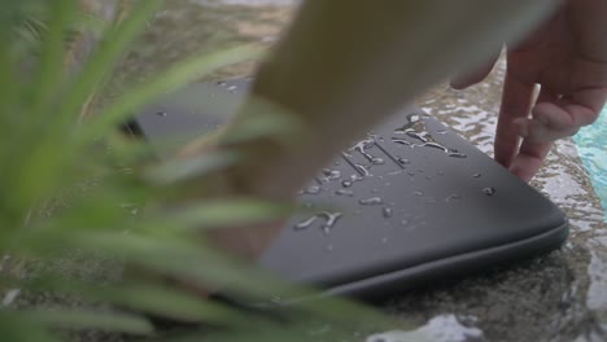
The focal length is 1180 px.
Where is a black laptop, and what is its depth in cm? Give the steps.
Pixel: (383, 200)
Endpoints: (130, 126), (558, 246)
Size in pixels = √((558 − 130)² + (246 − 126)²) = 445 px
Actual size ≈ 34.0 cm
Distance from the camera = focal length × actual size ÷ size in pixels = 1180 × 34.0 ÷ 445 = 90.2 cm
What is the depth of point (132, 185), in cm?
64.6
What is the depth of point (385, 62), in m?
0.667
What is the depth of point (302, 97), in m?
0.679
